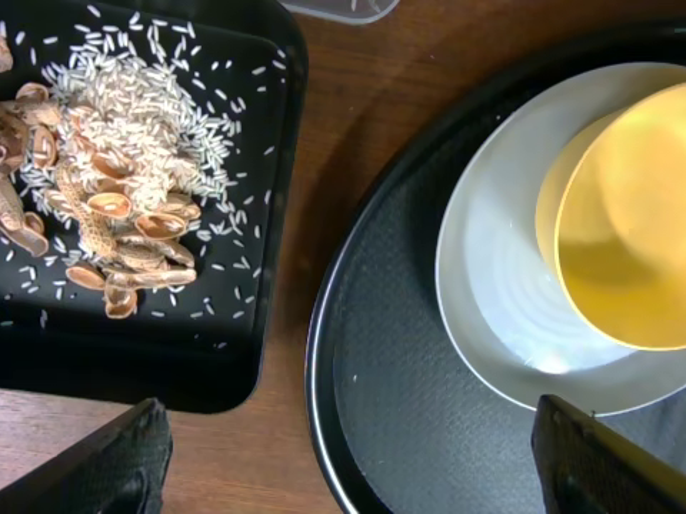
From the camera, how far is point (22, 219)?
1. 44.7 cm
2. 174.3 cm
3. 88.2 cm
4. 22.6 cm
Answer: 4
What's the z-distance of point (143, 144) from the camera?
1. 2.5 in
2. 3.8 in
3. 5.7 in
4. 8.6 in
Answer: 4
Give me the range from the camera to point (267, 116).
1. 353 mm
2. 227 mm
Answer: 2
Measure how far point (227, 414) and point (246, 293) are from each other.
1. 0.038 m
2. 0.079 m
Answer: 2
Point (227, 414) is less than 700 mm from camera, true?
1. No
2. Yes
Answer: 2
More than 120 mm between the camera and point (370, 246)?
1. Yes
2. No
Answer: 1
